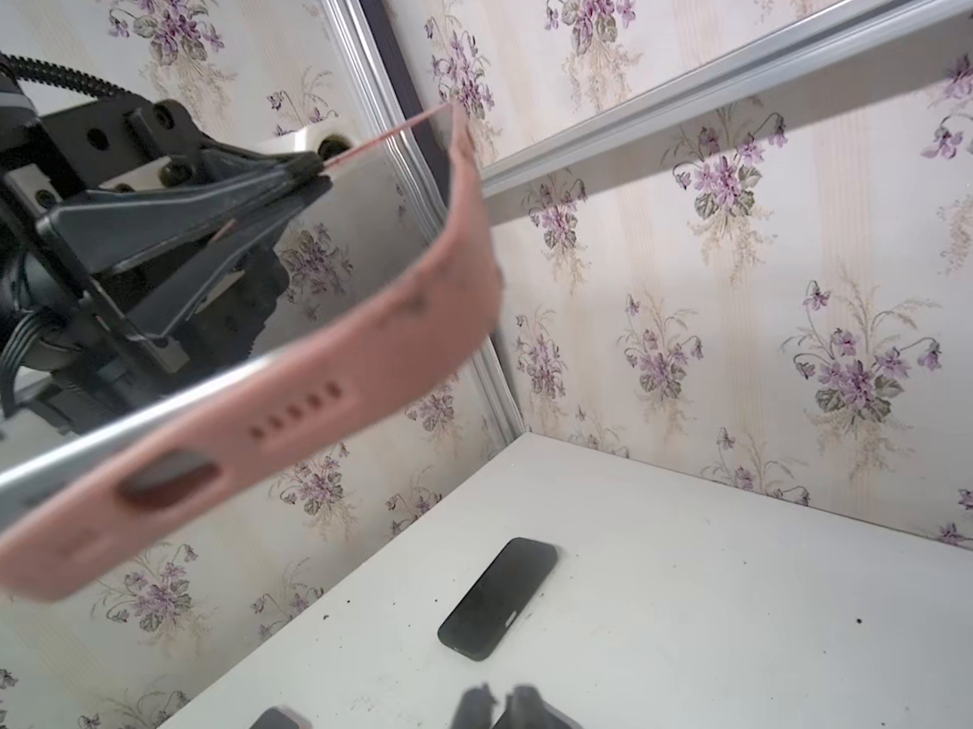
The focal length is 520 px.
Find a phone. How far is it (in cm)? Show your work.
Location: (484, 614)
Edges: (456, 651), (538, 542)
Apparent span = sqrt((538 - 456)**2 + (651 - 542)**2) = 136 px
Actual span ~ 14.9 cm
Distance from the camera = focal length * actual span / apparent span = 520 * 14.9 / 136 = 57.0 cm
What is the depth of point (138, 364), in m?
0.184
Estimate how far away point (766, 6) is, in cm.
41.0
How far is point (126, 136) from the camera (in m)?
0.186
